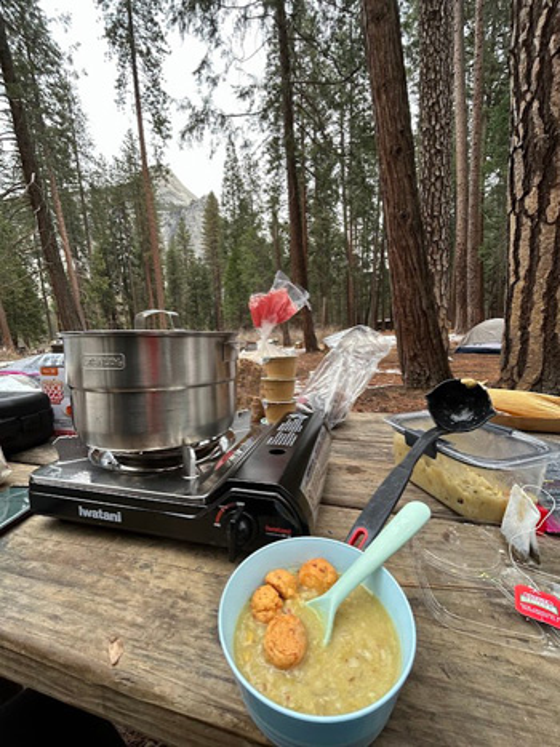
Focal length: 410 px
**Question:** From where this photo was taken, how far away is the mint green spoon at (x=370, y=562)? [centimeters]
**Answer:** About 28.7 cm

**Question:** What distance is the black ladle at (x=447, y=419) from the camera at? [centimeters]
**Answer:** About 46.0 cm

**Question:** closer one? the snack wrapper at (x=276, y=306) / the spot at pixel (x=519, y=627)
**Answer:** The spot at pixel (x=519, y=627)

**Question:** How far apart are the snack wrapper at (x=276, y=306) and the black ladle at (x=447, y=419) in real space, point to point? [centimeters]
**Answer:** About 31.5 cm

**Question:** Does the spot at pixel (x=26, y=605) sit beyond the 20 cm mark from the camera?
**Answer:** Yep

